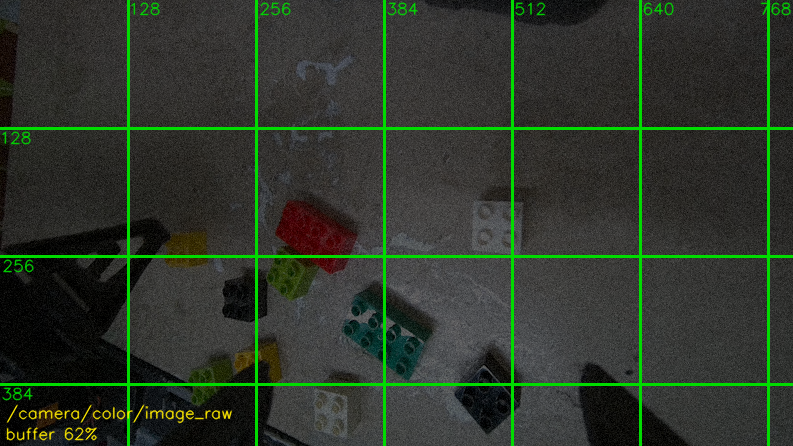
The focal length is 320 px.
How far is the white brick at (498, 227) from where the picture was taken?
211 millimeters
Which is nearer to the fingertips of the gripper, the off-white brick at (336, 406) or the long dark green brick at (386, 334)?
the long dark green brick
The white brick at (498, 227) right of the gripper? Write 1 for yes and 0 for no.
1
